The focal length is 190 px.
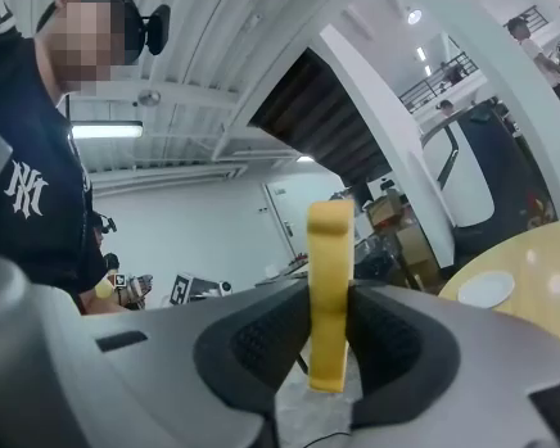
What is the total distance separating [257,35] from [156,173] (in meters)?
2.28

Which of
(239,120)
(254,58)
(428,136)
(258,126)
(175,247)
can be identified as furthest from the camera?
(175,247)

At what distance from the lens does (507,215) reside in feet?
2.48

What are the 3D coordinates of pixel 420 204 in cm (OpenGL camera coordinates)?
(93.9, 10.1, -109.5)

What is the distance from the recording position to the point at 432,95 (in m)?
4.14

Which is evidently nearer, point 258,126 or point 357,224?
point 357,224

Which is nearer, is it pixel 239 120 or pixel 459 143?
pixel 459 143

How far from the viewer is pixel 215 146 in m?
2.90

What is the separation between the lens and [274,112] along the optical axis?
2355 mm

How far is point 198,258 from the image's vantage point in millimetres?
3111

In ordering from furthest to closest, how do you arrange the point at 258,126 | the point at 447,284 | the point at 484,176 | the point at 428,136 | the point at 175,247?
the point at 175,247 → the point at 258,126 → the point at 428,136 → the point at 484,176 → the point at 447,284

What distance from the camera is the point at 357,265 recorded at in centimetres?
80.1

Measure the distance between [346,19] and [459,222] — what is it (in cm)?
567.2

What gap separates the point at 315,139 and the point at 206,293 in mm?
2796

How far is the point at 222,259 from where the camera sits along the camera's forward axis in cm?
327.2

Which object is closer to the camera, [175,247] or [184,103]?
[184,103]

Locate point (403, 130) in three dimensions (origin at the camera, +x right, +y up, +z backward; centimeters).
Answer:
(128.2, 96.9, -161.5)

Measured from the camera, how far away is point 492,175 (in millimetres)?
789

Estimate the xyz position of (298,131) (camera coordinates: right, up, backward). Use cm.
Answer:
(23.1, 132.5, -260.6)

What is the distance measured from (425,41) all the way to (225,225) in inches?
320.62

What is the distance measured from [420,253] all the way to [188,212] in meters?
3.25

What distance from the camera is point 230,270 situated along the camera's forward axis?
3.28m

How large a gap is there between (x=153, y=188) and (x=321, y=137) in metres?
2.80
